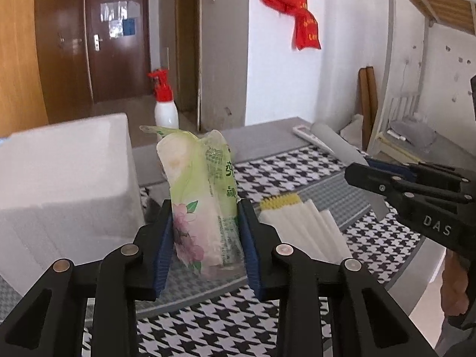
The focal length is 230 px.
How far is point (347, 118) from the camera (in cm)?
206.0
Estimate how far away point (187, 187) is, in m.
0.104
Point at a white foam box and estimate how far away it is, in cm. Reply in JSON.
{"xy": [54, 185], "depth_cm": 14.9}
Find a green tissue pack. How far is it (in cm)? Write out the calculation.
Position in the image: (204, 200)
Endpoints: (171, 205), (236, 187)
Size in the image = √((236 − 171)² + (205 − 187)²) = 67 px
True size ≈ 3.2 cm
Distance from the camera = focal length × true size ÷ size in the image = 230 × 3.2 ÷ 67 = 11.0 cm
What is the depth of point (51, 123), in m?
1.204
